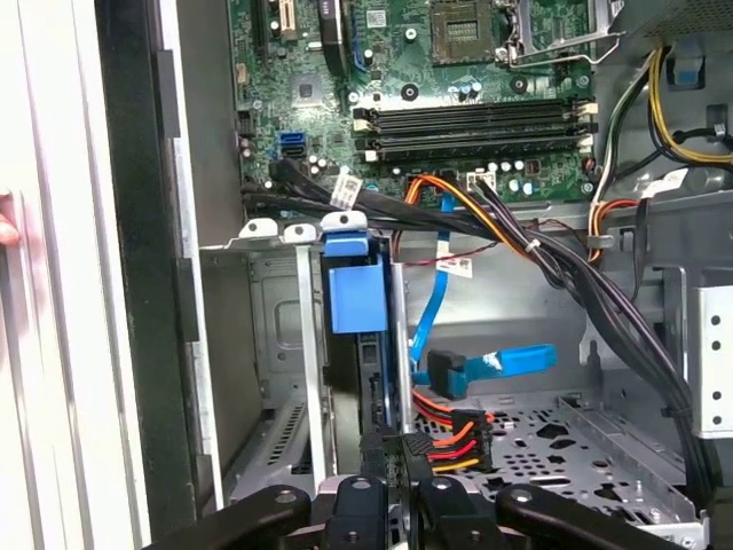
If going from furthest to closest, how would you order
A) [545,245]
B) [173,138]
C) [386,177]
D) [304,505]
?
[386,177], [545,245], [173,138], [304,505]

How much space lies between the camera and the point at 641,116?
0.31m

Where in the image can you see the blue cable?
[515, 361]

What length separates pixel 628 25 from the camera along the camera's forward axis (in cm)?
27.3

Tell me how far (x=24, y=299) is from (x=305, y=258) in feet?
0.95

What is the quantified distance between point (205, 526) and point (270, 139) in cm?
26.6

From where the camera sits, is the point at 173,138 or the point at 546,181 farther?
the point at 546,181

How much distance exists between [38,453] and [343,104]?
1.161 ft

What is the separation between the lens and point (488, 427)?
0.19 meters

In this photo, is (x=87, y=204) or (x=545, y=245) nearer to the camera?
(x=545, y=245)

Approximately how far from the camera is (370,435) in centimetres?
15.7

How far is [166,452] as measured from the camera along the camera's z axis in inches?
6.61

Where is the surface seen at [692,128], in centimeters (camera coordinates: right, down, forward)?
(23.2, -10.7, 31.7)

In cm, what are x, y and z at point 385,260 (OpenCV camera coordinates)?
(0.9, -0.8, 19.0)

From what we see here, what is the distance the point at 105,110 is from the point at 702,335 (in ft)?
0.78

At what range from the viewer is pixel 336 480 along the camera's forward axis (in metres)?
0.12

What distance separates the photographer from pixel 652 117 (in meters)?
0.29

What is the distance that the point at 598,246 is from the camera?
0.29m
